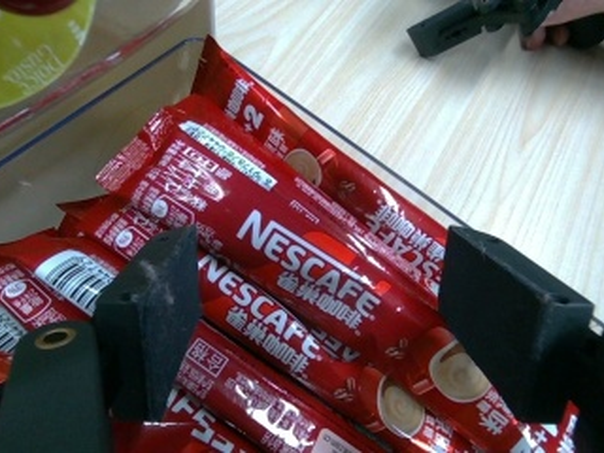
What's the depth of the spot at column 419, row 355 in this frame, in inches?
3.9 in.
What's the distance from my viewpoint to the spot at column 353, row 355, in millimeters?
106 mm.
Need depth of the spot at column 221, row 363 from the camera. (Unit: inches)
3.9 in.
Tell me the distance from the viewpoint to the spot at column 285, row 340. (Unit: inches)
4.0 in.
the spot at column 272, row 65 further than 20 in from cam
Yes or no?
No.
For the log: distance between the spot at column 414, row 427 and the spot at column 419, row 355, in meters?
0.019 m.
